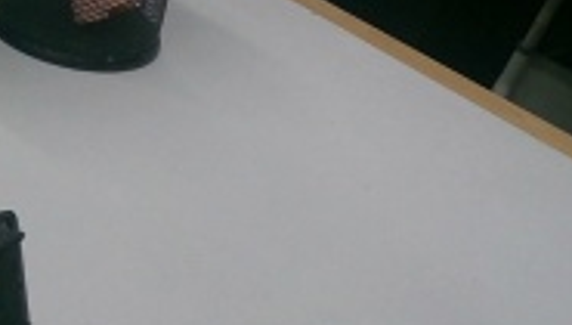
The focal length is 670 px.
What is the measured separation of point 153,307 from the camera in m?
0.200

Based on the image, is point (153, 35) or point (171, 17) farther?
point (171, 17)

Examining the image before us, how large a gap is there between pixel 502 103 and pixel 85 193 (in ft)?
1.182

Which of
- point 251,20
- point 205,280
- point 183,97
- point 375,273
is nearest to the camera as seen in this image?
point 205,280

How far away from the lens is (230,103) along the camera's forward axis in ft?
1.066

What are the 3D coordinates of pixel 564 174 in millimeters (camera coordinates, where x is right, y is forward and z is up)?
(158, 386, -7)

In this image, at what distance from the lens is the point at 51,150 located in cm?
24.7

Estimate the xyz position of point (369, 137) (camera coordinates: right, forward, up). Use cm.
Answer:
(4.2, 34.5, 1.2)

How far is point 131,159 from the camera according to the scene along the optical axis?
25.9 centimetres

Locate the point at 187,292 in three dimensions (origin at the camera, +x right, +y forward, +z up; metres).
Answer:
(-0.031, 0.210, -0.041)

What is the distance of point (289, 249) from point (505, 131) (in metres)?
0.216

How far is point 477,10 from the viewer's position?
5.628 ft

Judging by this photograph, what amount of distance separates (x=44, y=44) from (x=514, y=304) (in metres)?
0.226

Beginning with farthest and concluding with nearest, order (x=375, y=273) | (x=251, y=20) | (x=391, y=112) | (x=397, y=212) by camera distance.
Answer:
(x=251, y=20) > (x=391, y=112) > (x=397, y=212) > (x=375, y=273)

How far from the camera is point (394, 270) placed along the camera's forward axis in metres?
0.257

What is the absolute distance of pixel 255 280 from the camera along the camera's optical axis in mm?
226

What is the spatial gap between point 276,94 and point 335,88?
46 millimetres

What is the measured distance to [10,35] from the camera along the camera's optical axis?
0.298 m

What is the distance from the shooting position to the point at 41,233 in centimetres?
21.0

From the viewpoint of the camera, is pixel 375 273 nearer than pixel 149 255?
No

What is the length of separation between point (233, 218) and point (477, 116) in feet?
0.727

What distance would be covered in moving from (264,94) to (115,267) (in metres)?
0.158
